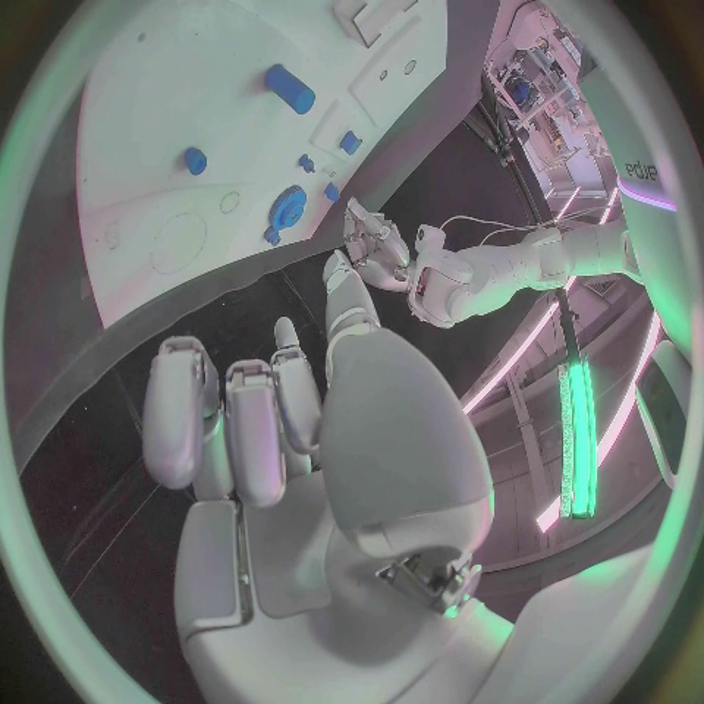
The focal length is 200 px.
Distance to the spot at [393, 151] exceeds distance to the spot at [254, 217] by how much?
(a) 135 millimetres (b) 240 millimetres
a
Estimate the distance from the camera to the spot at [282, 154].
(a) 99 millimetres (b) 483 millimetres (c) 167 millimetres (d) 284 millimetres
c
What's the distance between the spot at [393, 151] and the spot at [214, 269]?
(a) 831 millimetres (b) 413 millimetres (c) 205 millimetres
b
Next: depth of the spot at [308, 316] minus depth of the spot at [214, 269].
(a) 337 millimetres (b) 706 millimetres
b
